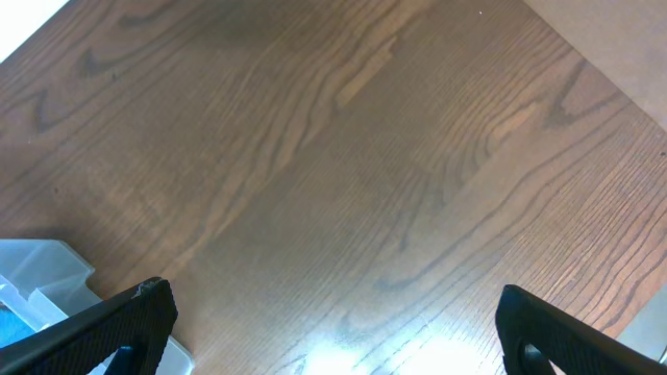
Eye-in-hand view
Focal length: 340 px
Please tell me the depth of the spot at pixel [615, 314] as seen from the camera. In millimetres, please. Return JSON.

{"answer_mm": 423}

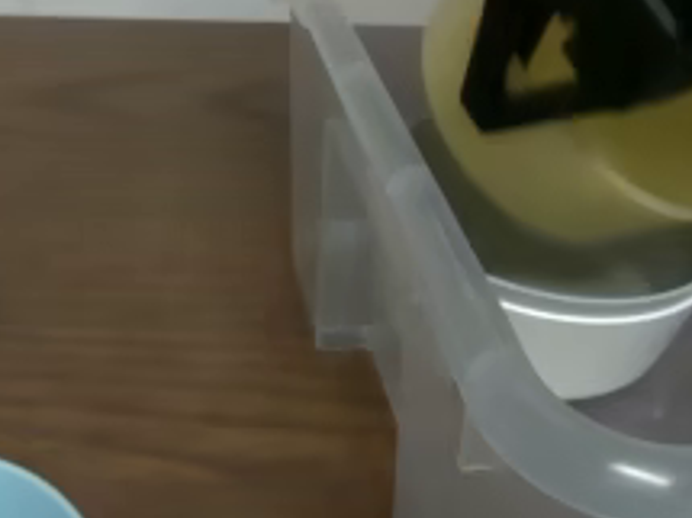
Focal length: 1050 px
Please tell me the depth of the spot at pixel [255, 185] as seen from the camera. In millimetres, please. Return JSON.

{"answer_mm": 466}

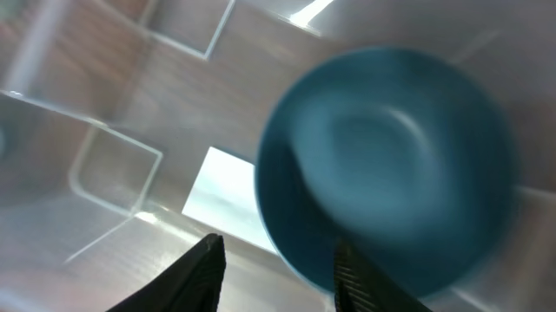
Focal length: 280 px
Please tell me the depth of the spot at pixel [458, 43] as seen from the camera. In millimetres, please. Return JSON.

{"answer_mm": 282}

